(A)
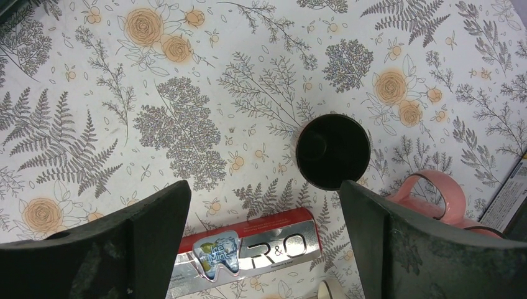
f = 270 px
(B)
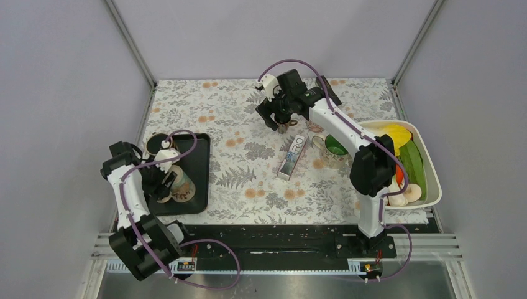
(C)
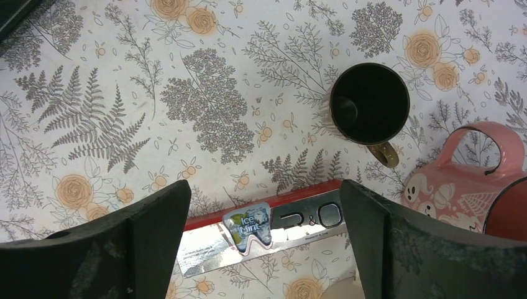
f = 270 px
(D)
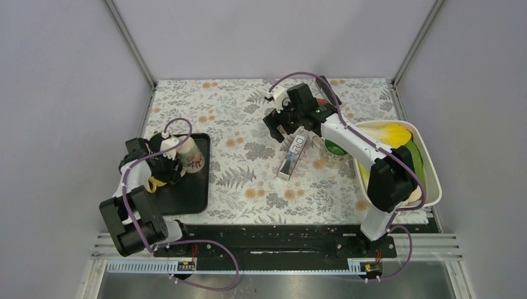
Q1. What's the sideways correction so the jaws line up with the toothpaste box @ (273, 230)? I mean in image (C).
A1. Right by 0.3 inches.

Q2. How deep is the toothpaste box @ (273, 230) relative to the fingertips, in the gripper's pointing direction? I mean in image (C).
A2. About 1.2 inches.

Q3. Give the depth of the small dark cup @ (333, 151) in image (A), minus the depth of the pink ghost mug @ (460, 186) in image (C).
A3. 2.7 inches.

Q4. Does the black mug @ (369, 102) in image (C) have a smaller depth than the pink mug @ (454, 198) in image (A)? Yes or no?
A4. No.

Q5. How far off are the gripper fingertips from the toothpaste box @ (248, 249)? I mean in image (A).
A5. About 6.2 inches.

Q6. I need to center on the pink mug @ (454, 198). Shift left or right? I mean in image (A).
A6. Right.

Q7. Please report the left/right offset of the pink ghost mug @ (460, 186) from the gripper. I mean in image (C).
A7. Right by 6.6 inches.

